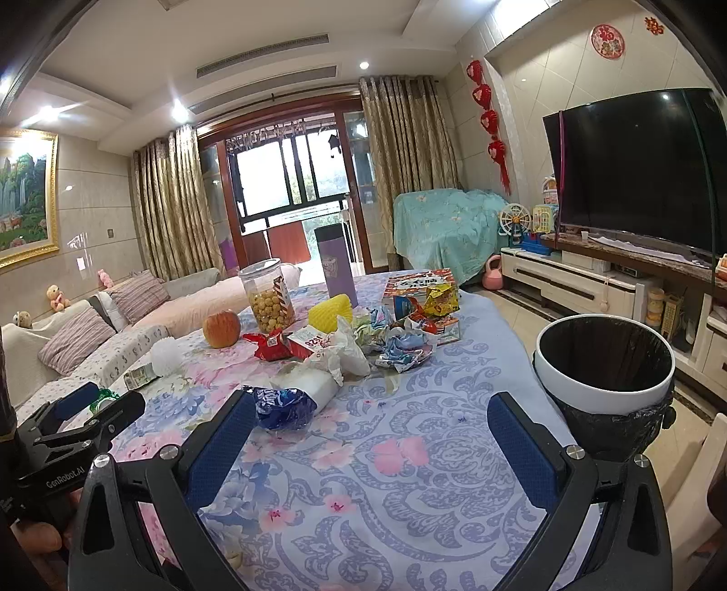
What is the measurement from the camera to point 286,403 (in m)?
0.256

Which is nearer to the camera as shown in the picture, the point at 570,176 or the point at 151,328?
the point at 570,176

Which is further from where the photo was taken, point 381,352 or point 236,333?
point 236,333

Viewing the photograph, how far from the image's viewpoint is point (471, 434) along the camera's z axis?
0.210 m

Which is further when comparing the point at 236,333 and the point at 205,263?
the point at 205,263

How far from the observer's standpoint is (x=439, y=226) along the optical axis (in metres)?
1.874

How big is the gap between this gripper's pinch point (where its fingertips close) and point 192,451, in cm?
8.5

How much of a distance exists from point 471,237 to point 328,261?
147.0cm

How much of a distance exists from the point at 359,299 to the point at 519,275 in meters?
1.353

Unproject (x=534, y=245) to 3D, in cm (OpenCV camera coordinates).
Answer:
(98.7, -39.8, 144.4)

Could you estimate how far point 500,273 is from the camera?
175.6 cm

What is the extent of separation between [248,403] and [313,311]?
1.238ft

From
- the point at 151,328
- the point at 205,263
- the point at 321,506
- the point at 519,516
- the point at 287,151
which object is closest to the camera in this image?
the point at 519,516

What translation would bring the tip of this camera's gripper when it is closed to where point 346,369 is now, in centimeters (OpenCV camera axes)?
(-2.7, 3.0, 19.2)

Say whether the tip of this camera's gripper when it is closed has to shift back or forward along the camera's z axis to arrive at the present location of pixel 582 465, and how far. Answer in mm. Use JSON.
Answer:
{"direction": "back", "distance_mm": 77}

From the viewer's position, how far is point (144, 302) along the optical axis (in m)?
1.653

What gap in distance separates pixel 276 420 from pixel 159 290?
236.8 centimetres

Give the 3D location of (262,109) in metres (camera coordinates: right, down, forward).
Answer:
(-0.968, -1.840, 1.925)

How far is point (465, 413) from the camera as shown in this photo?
23.7 centimetres

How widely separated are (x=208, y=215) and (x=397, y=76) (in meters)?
2.159

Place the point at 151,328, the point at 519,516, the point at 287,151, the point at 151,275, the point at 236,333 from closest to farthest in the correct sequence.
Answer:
the point at 519,516, the point at 236,333, the point at 151,328, the point at 151,275, the point at 287,151

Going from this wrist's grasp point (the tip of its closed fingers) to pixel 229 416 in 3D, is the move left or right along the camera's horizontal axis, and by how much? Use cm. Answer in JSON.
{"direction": "left", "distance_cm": 5.1}

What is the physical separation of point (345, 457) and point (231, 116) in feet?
9.190

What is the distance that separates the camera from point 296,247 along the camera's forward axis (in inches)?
135.99

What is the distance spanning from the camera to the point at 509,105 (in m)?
1.421

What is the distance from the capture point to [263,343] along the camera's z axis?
0.393 meters

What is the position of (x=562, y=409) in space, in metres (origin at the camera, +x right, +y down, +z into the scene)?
(0.178, 0.090, 0.204)
